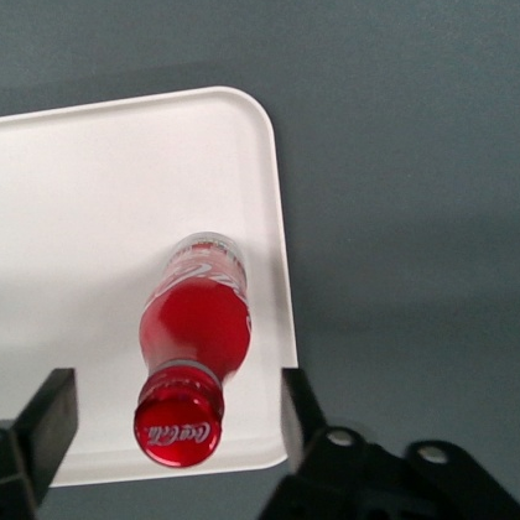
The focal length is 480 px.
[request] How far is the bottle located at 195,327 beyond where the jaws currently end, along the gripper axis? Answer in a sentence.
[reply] For the fingertips to be even with the bottle located at 195,327, the arm must advance 1.5 in.
